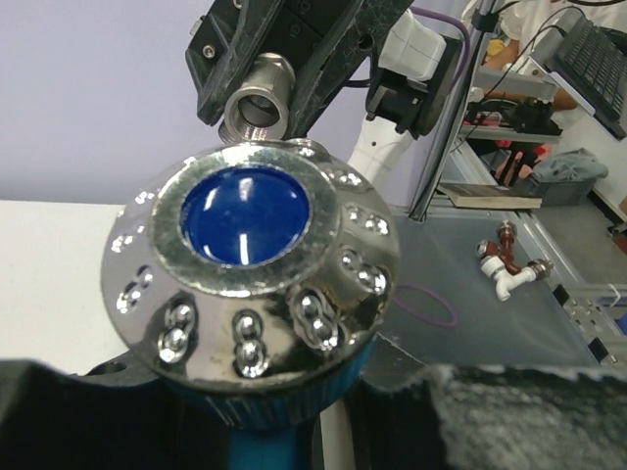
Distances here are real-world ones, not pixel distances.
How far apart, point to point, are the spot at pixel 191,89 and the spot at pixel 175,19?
116 millimeters

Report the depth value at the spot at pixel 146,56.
702 millimeters

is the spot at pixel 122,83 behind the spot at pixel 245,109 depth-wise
yes

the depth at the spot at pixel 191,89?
743 millimeters

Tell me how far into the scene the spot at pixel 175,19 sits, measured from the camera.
667 millimeters

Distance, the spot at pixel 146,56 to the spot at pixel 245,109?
631 millimeters

